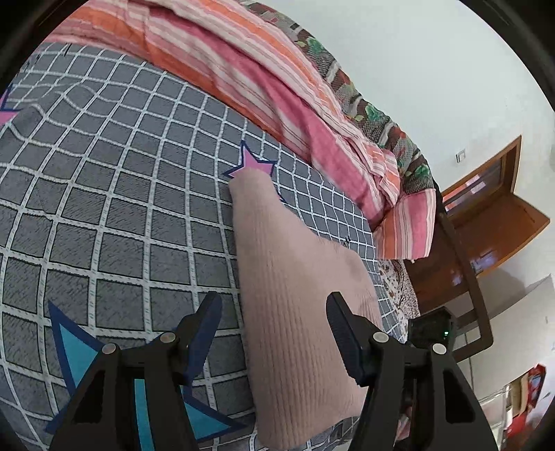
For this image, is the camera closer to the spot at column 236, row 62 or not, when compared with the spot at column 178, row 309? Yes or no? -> no
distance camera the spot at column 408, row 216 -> about 0.563m
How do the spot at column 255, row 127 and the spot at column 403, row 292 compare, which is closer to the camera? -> the spot at column 255, row 127
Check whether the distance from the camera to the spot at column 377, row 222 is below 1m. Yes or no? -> yes
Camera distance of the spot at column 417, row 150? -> about 0.559m
